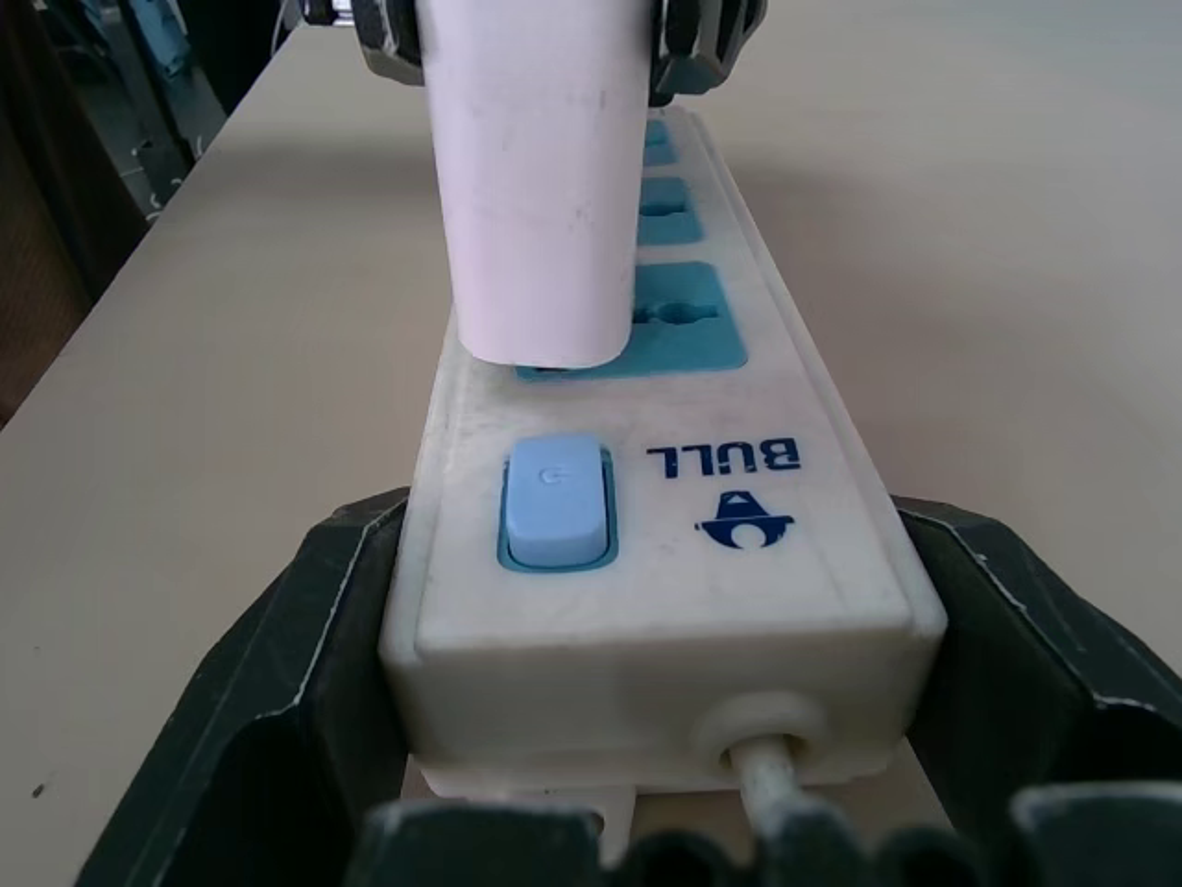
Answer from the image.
If you tore the picture into two strips with a vertical tear separating the power strip from the blue switch, which strip would the blue switch be on, the right or left strip?
A: left B: right
Answer: A: left
Looking from the camera, where would a wedge on the blue switch stop it from drifting sideways into the power strip, right or left?
A: left B: right
Answer: B: right
